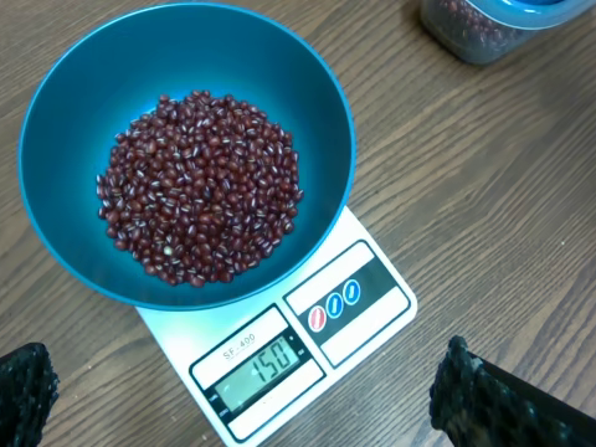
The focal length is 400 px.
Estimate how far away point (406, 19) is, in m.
0.350
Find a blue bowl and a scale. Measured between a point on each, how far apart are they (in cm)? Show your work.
Blue bowl: at (176, 49), depth ~ 24.5 cm
Scale: at (258, 352), depth ~ 25.4 cm
Gap in the image plane ~ 19.4 cm
Depth gap = 25.4 - 24.5 = 0.9 cm
Straight-line distance = sqrt(gap in the image plane**2 + depth gap**2) = sqrt(19.4**2 + 0.9**2) = 19.4 cm
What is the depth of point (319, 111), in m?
0.229
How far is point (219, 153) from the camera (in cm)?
24.5
